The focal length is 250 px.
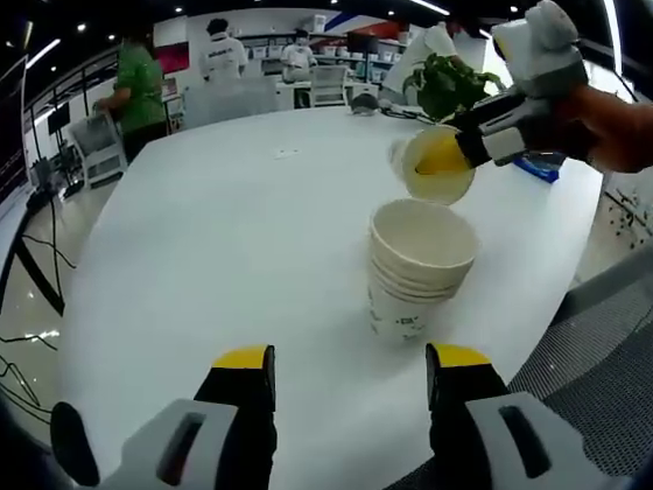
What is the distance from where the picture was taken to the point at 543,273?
0.837 ft

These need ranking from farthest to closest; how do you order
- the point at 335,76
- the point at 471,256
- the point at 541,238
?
1. the point at 335,76
2. the point at 541,238
3. the point at 471,256

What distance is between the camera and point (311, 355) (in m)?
0.20

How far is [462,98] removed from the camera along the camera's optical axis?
0.59m

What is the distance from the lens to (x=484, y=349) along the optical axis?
19.2cm

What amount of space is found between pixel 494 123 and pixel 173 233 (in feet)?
1.40

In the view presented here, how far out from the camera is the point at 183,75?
180.1cm

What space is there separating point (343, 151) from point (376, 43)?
3.79 m

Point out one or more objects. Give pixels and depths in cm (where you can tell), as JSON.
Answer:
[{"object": "mesh chair", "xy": [623, 337]}, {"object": "large white table", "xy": [226, 232], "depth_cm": 33.5}]

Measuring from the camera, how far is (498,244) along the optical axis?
0.31 metres

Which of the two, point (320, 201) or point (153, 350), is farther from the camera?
point (320, 201)

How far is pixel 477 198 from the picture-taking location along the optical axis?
1.345 ft

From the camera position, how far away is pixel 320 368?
0.640 ft

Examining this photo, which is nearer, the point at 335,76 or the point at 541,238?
the point at 541,238

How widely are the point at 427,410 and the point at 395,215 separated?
0.537 ft

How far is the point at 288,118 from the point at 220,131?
0.909 feet

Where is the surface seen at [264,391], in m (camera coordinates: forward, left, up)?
(0.074, 0.023, -0.051)

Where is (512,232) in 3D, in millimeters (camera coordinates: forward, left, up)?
(328, -311, 17)
